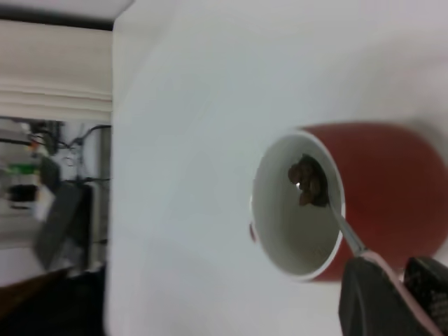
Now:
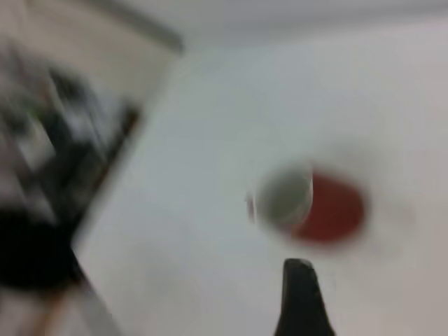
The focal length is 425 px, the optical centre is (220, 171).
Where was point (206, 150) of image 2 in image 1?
[202, 178]
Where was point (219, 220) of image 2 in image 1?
[249, 272]
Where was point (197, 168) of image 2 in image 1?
[201, 205]
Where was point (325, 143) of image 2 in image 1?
[352, 112]
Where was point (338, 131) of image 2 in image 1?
[365, 86]
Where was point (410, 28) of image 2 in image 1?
out of view
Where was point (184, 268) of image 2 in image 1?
out of view
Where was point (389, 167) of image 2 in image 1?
out of view
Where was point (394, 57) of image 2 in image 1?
out of view
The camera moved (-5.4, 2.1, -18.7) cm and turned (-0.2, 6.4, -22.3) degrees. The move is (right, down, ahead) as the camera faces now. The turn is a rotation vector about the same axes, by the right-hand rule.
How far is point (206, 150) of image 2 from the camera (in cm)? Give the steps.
Match in image 1: (202, 178)
Lens distortion: small
With the camera's turn undone = (202, 178) rotated by (0.2, -6.4, 22.3) degrees = (154, 160)
Parallax in x = 154 - 206 = -52 px
Pixels from centre = 154 - 220 = -66 px
Depth = (focal length * move right - pixels from centre * move ahead) / parallax = (425 * (-5.4) - (-66) * (-18.7)) / (-52) = (-2295 - 1234.2) / (-52) = -3529.2 / (-52) = 67.9 cm
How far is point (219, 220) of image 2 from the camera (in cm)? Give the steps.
Match in image 1: (249, 272)
Lens distortion: small
With the camera's turn undone = (249, 272) rotated by (0.2, -6.4, 22.3) degrees = (162, 265)
Parallax in x = 162 - 219 = -57 px
Pixels from centre = 162 - 220 = -58 px
Depth = (focal length * move right - pixels from centre * move ahead) / parallax = (425 * (-5.4) - (-58) * (-18.7)) / (-57) = (-2295 - 1084.6) / (-57) = -3379.6 / (-57) = 59.3 cm
